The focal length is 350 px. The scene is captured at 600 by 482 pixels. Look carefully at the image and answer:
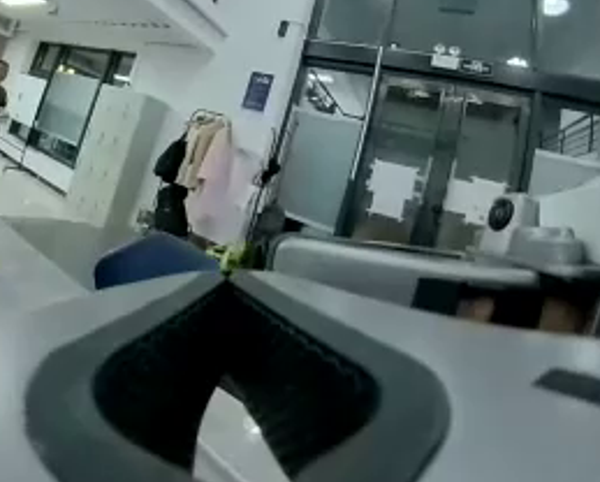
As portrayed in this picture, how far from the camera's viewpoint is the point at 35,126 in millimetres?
4492

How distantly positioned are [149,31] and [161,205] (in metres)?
2.668

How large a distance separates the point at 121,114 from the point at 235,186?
5.579ft

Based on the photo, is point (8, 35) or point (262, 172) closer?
point (262, 172)

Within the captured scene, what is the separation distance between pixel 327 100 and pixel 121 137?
98.24 inches

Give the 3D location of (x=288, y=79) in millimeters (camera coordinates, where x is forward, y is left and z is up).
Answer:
(3589, 84, 1747)

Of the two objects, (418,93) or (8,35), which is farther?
(8,35)

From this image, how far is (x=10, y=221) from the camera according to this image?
2.734 metres

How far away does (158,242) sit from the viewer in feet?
3.443

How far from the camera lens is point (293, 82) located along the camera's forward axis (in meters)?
3.673

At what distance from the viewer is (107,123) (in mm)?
3697

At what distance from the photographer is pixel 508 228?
17.1 cm

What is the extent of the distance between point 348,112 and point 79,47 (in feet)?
14.877

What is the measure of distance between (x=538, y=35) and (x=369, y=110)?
2.103m

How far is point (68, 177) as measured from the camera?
4.266m

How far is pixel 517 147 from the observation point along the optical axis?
3.343 m

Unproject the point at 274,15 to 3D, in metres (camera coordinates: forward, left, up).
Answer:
(3.544, 0.219, 2.633)

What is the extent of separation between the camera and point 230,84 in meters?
3.748

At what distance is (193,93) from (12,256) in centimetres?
375.2

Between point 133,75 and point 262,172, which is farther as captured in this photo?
point 133,75

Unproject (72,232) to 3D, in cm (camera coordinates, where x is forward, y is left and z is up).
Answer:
(325.9, 232.1, -5.9)
